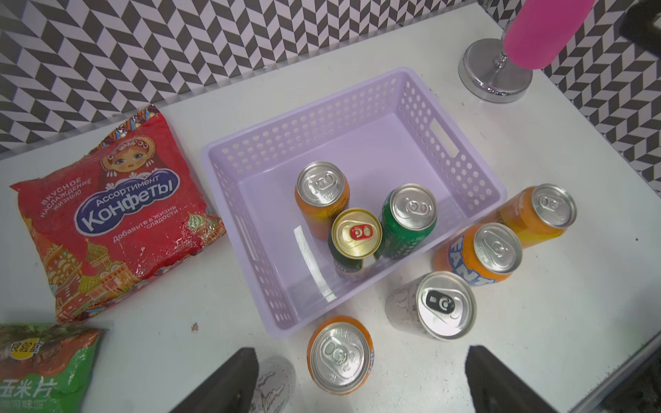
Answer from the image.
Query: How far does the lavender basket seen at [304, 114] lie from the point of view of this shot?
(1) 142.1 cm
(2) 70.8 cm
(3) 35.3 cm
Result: 3
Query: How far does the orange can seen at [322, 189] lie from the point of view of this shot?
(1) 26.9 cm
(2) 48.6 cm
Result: 1
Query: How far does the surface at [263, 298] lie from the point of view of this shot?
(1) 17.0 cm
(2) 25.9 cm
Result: 2
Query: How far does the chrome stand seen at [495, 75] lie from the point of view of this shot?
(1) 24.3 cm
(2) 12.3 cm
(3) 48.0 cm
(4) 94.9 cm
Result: 3
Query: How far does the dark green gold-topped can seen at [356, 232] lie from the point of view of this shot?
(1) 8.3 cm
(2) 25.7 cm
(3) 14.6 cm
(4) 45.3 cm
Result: 2
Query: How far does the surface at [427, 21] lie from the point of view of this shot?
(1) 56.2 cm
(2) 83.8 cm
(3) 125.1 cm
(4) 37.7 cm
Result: 1
